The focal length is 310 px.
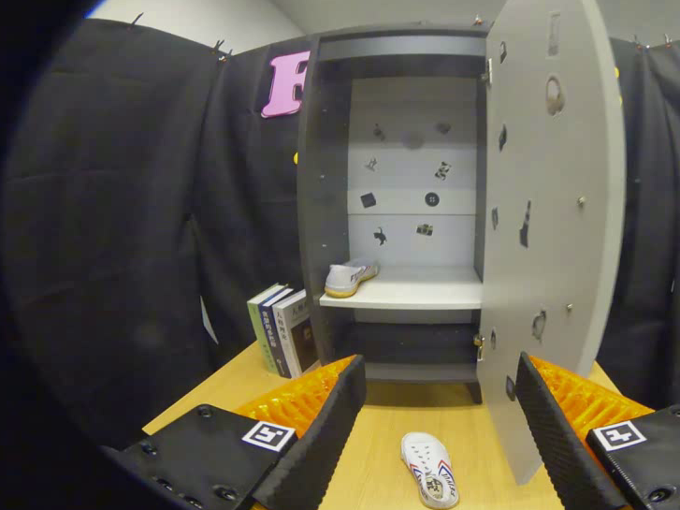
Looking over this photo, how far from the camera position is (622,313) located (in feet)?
1.810

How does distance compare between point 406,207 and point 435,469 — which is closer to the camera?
point 435,469

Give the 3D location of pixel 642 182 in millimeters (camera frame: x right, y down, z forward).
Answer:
(734, -212, 466)

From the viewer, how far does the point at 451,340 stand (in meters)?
0.649

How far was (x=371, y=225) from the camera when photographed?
79.7 centimetres

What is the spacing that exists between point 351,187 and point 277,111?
391mm

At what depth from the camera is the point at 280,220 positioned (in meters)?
0.918

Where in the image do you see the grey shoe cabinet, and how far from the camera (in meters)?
(329,172), 0.649 meters

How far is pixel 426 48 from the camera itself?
45.0 cm

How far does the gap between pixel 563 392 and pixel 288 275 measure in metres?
0.885

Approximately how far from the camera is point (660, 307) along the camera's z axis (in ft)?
1.639

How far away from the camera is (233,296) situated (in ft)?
3.268

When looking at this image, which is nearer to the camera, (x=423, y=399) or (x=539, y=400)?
(x=539, y=400)

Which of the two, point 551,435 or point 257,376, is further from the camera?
point 257,376

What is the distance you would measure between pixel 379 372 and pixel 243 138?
857 mm

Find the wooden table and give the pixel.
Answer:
[376, 491]

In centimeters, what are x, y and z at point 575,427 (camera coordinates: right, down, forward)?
(6.6, 6.7, 6.1)

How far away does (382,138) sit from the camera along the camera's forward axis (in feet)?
2.417

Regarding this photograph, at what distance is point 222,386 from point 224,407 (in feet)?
0.334
